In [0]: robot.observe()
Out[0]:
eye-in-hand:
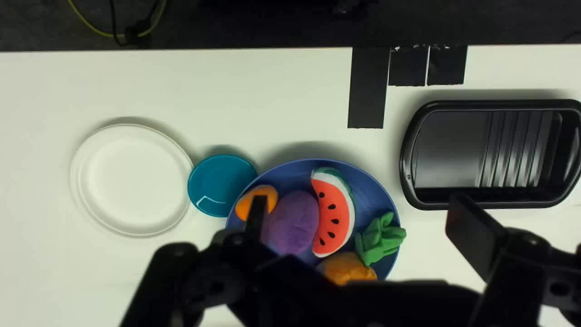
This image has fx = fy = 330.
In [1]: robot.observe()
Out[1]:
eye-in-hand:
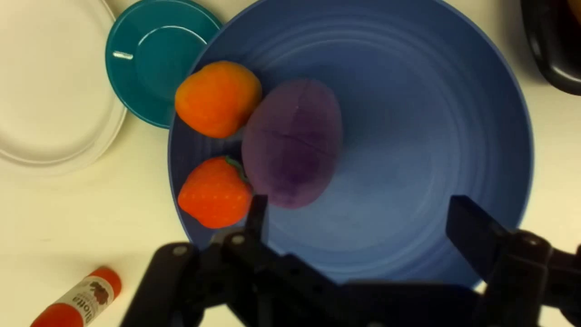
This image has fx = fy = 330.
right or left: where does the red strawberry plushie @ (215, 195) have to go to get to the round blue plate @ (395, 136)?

Right

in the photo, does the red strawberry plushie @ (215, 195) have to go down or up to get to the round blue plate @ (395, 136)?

Up

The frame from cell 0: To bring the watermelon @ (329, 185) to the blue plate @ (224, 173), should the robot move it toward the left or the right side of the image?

Left

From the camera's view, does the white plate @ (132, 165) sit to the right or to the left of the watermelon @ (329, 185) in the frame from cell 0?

Left

